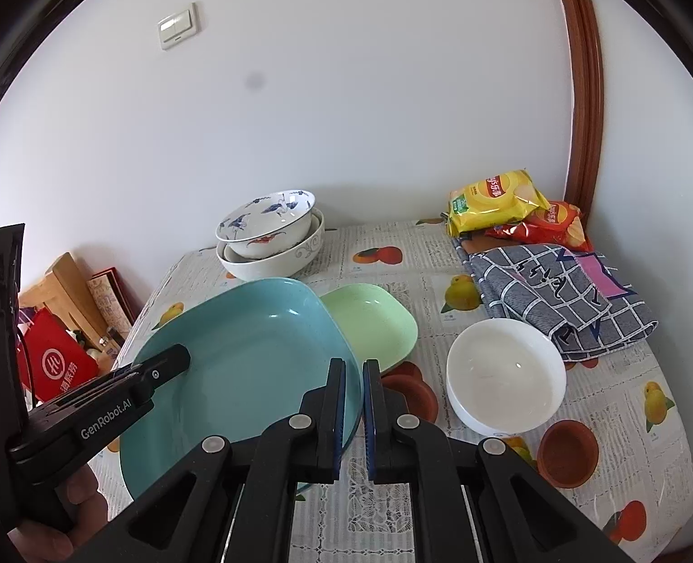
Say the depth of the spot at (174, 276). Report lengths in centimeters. about 54.2 centimeters
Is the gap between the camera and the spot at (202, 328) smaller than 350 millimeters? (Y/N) Y
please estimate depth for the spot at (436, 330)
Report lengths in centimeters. about 33.1 centimeters
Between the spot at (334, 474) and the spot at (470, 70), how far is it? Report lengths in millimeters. about 595 millimeters
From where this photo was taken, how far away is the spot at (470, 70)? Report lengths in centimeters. about 37.2 centimeters
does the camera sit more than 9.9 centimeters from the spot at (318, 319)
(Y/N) Y
